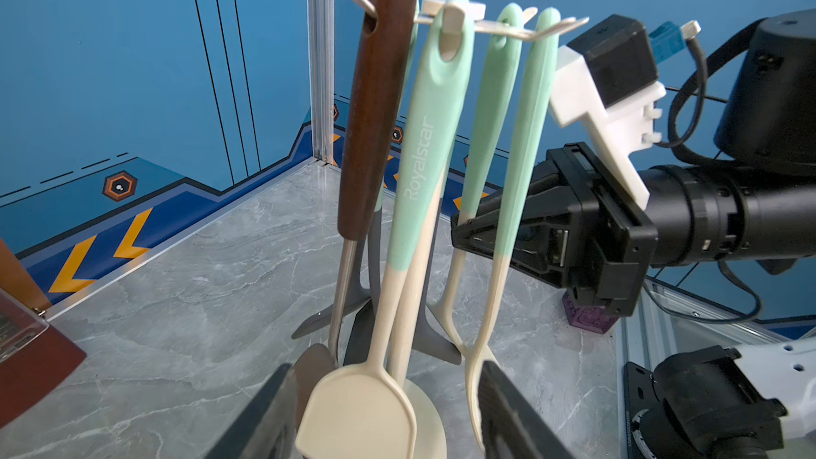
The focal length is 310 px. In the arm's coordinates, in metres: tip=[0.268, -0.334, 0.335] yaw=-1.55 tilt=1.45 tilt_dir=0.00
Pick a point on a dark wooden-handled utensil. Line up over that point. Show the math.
Dark wooden-handled utensil: at (377, 96)
Spot straight below the gripper: below the image
Error right in the image ≈ -0.011 m
Error up in the image ≈ 0.077 m
Image right, in the arm's axes = (cos(yaw), sin(yaw)) = (cos(-1.55), sin(-1.55)) = (0.021, -1.000)
Image up, in the arm's axes = (-sin(yaw), cos(yaw)) = (1.000, 0.021)
Move = error right * image right + error up * image up = -0.011 * (0.021, -1.000) + 0.077 * (1.000, 0.021) = (0.077, 0.013) m
Target = tip + move = (0.268, -0.334) + (0.077, 0.013) = (0.345, -0.321) m
Length of the move = sqrt(0.077^2 + 0.013^2) = 0.078 m
Already lined up (within 0.02 m)? 0.078 >= 0.02, so no
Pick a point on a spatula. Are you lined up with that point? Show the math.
Spatula: at (419, 169)
Spot straight below the gripper: below the image
Error right in the image ≈ 0.008 m
Error up in the image ≈ 0.064 m
Image right, in the arm's axes = (cos(yaw), sin(yaw)) = (cos(-1.55), sin(-1.55)) = (0.021, -1.000)
Image up, in the arm's axes = (-sin(yaw), cos(yaw)) = (1.000, 0.021)
Move = error right * image right + error up * image up = 0.008 * (0.021, -1.000) + 0.064 * (1.000, 0.021) = (0.064, -0.007) m
Target = tip + move = (0.268, -0.334) + (0.064, -0.007) = (0.332, -0.341) m
Length of the move = sqrt(0.064^2 + (-0.007)^2) = 0.064 m
Lined up (within 0.02 m)? 0.064 >= 0.02, so no
